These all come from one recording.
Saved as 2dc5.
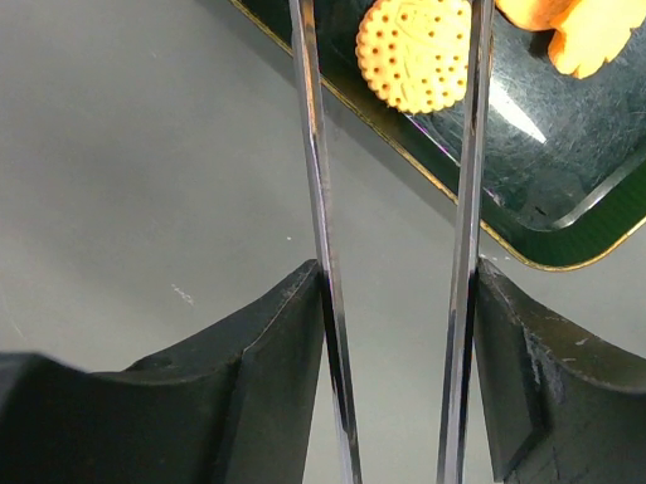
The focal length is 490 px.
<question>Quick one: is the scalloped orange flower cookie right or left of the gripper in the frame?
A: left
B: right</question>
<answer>B</answer>
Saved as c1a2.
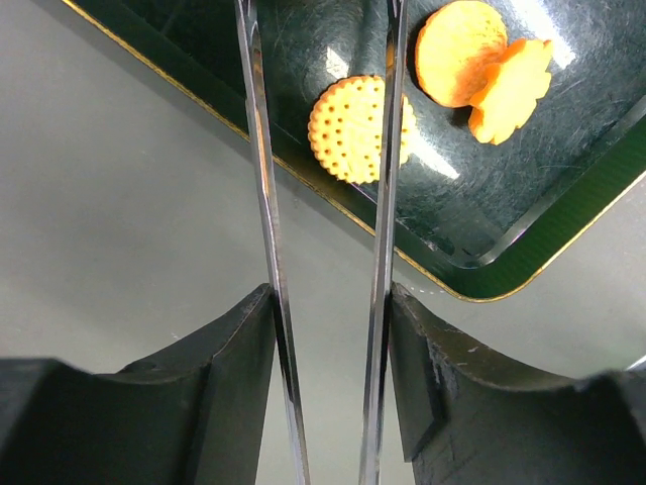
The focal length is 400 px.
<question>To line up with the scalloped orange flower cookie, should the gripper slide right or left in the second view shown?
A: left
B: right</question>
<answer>B</answer>
